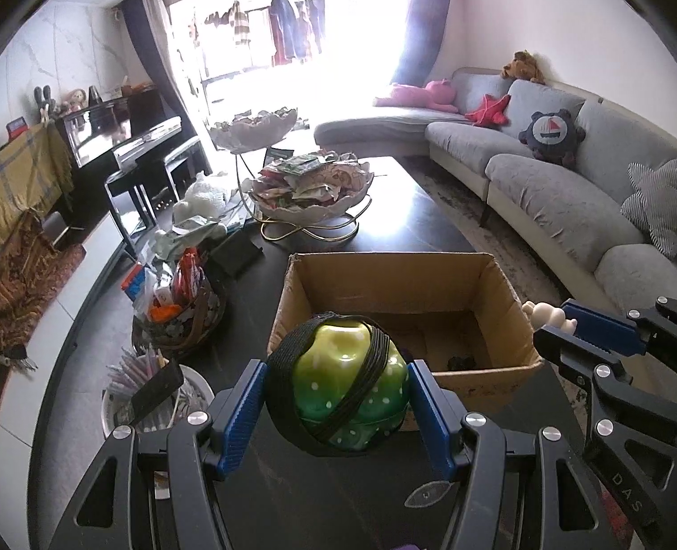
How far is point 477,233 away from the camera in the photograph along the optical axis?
1.235m

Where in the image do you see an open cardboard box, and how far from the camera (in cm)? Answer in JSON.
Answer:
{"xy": [508, 291], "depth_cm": 24.1}

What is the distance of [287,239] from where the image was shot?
0.611 meters

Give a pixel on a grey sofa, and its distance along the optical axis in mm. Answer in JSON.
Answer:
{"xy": [558, 192], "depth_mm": 706}

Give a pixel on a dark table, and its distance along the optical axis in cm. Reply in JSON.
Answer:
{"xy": [316, 492], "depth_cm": 23.5}

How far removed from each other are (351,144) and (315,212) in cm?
143.8

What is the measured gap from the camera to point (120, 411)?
0.835 ft

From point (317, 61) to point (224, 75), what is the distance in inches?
53.23

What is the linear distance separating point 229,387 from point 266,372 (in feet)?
1.000

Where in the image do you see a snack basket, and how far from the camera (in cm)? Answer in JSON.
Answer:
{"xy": [179, 305], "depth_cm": 36.8}

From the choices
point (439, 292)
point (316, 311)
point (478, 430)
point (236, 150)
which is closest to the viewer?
point (478, 430)

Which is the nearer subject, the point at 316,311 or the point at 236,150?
the point at 316,311

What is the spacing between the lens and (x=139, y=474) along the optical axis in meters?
0.045

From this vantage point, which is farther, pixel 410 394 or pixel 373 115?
pixel 373 115

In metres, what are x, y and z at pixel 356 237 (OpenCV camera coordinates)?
(0.038, -0.080, 0.590)

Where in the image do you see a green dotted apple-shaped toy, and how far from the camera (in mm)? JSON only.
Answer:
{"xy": [344, 380], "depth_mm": 84}

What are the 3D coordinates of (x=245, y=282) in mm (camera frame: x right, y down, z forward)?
(-179, 13, 513)

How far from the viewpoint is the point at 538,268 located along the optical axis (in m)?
1.012

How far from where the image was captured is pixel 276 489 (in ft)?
0.782

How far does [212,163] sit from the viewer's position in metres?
2.308

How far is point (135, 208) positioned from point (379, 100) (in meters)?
2.180

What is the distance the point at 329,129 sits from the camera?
1.641 metres
